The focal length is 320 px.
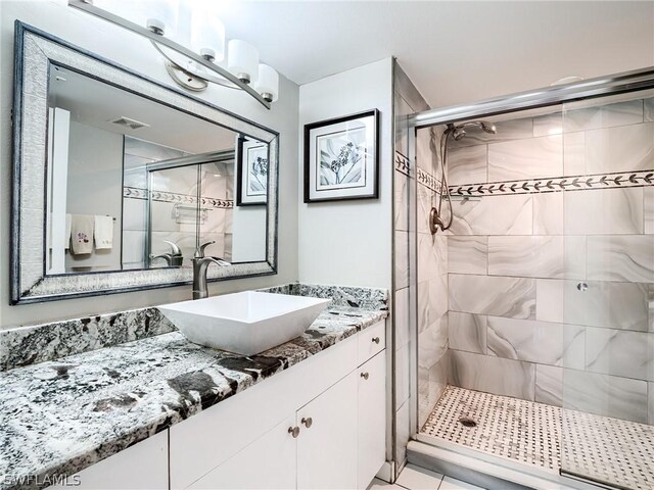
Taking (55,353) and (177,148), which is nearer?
(55,353)

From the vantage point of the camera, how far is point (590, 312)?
1.74 metres

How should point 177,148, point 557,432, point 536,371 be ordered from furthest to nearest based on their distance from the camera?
1. point 536,371
2. point 557,432
3. point 177,148

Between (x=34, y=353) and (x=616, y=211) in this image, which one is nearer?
(x=34, y=353)

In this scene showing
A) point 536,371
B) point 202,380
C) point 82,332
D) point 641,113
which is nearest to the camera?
point 202,380

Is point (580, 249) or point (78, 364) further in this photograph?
point (580, 249)

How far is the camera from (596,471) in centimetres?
154

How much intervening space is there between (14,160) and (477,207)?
8.98 feet

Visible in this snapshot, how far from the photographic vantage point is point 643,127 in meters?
1.61

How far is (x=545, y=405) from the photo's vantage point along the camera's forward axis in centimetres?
236

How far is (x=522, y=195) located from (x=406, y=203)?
4.07ft

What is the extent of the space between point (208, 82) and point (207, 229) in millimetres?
645

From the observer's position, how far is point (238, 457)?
31.7 inches

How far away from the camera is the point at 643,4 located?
128cm

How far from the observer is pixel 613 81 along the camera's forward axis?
1411mm

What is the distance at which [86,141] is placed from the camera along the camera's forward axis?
1031mm

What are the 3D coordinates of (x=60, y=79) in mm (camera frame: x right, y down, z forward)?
(-804, -502, 964)

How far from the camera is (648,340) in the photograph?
1.67 m

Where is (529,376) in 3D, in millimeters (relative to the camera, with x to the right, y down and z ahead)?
(1552, 1005, 2441)

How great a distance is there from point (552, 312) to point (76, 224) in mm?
2886

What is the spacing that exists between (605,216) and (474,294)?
113 centimetres

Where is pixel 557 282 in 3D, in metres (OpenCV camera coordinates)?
(1.71, 0.28, 2.37)

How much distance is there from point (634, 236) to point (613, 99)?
0.69 m
